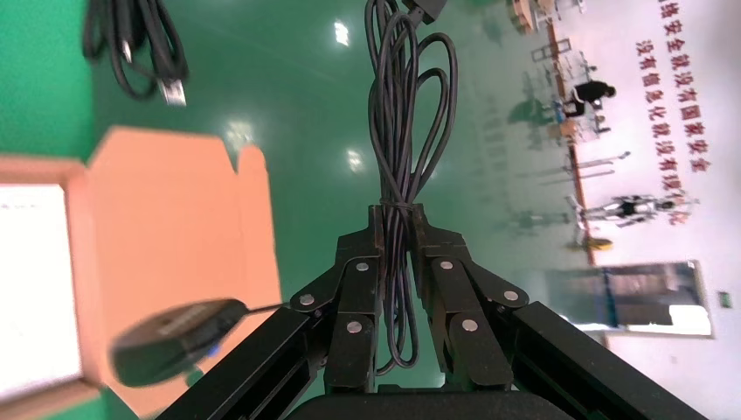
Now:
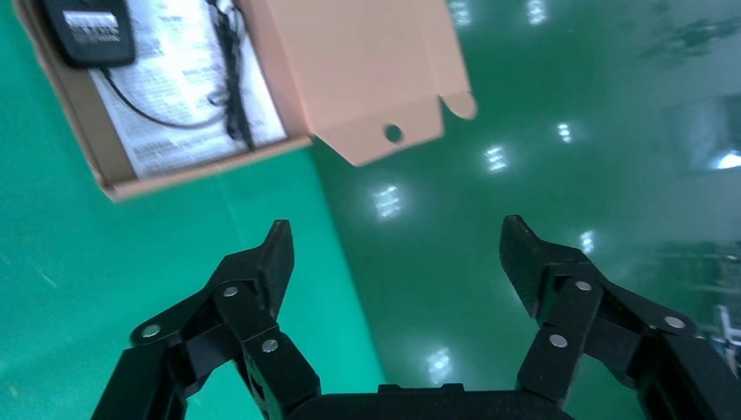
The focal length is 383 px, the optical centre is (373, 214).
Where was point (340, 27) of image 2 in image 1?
[178, 267]
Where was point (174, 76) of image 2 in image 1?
out of view
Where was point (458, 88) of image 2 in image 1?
hidden
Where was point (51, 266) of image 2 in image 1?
out of view
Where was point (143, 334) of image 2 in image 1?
on the gripper
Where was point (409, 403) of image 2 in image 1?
on the gripper
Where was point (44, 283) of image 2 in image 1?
out of view
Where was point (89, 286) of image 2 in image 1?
out of view
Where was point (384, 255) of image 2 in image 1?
out of view
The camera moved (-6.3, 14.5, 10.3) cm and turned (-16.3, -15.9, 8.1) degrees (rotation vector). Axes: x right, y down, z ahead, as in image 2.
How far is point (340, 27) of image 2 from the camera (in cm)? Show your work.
Same point in image 1: (178, 267)
Lens distortion: small
With the camera's turn undone = (178, 267) rotated by (16.3, 15.9, -8.1) degrees = (300, 175)
Disparity in y = 175 - 27 = 148 px
Pixels from centre = 175 - 214 = -39 px
Depth = (focal length · move down - pixels from centre · move ahead) / disparity = (383 · 14.5 - (-39) · 10.3) / 148 = (5553.5 - (-401.7)) / 148 = 5955.2 / 148 = 40.2 cm
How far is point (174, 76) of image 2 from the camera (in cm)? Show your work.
Same point in image 1: out of view, so can't triangulate
Depth ≈ 35.6 cm
